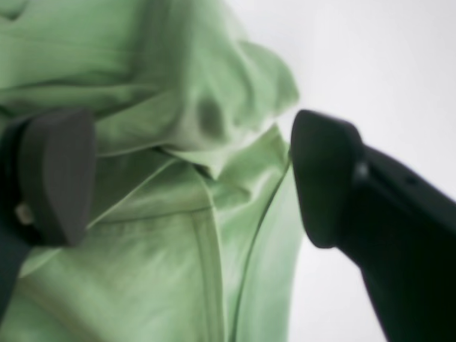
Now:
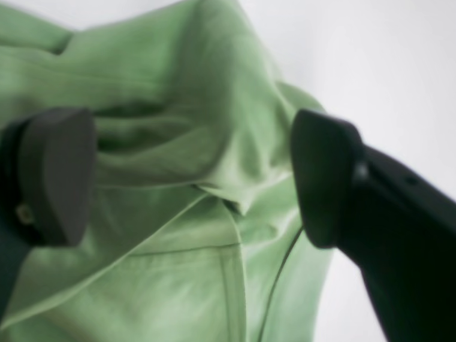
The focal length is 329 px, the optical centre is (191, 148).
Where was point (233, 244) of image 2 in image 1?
[206, 208]
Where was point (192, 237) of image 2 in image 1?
[163, 202]
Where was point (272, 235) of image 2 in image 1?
[246, 198]
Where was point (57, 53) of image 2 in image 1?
[13, 18]
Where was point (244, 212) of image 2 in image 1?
[216, 176]
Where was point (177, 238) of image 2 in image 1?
[147, 204]
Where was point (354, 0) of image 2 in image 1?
out of view
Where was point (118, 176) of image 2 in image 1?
hidden
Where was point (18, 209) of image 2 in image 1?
on the gripper
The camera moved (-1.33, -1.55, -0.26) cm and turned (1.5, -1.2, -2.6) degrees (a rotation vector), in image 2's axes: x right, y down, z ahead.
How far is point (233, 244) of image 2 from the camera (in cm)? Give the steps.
Match in image 1: (206, 208)
Lens distortion: small
Corrected for the turn = (206, 208) rotated by (-1.5, 1.2, 2.6) degrees = (210, 218)
Shift in y = 218 - 244 = -26 px
Pixels from centre = 218 - 148 = 70 px
Depth = (focal length · move down - pixels from centre · move ahead) / shift = (329 · (-1.55) - 70 · (-0.26)) / (-26) = (-509.95 - (-18.2)) / (-26) = -491.75 / (-26) = 18.9 cm
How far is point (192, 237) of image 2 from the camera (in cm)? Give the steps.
Match in image 1: (163, 202)
Lens distortion: small
Corrected for the turn = (163, 202) rotated by (-1.5, 1.2, 2.6) degrees = (167, 210)
Shift in y = 210 - 237 = -27 px
Pixels from centre = 210 - 148 = 62 px
Depth = (focal length · move down - pixels from centre · move ahead) / shift = (329 · (-1.55) - 62 · (-0.26)) / (-27) = (-509.95 - (-16.12)) / (-27) = -493.83 / (-27) = 18.3 cm
